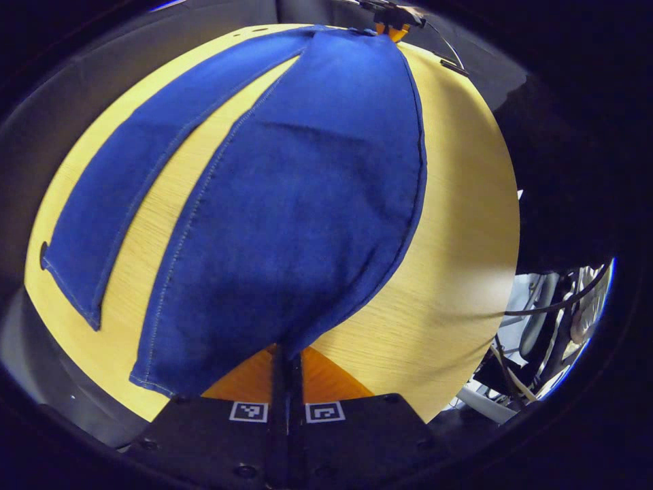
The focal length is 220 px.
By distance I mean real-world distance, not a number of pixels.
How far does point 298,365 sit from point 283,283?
0.231 feet

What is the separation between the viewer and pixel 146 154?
6.71 inches

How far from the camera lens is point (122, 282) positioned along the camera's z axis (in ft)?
0.47

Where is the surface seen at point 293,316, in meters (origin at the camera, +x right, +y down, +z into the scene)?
(-0.023, 0.061, 0.152)

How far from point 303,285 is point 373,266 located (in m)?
0.06

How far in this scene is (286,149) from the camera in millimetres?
185

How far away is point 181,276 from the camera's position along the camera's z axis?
151 millimetres

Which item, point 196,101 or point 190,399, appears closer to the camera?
point 190,399

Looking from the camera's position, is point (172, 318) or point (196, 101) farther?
point (196, 101)

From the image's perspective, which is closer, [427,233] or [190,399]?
[190,399]

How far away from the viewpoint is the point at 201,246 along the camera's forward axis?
0.16m

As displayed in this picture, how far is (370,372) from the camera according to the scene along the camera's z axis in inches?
6.01

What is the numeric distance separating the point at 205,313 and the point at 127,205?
16.4 cm

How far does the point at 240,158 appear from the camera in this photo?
17.9cm

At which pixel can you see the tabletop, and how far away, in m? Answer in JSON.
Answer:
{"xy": [451, 224], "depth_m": 0.186}

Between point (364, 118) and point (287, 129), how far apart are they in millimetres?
89

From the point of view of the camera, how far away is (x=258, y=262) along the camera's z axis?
0.16 meters

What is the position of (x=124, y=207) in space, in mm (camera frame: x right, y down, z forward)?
(-214, -50, 156)

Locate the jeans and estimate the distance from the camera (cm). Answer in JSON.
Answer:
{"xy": [288, 204], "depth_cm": 17.3}
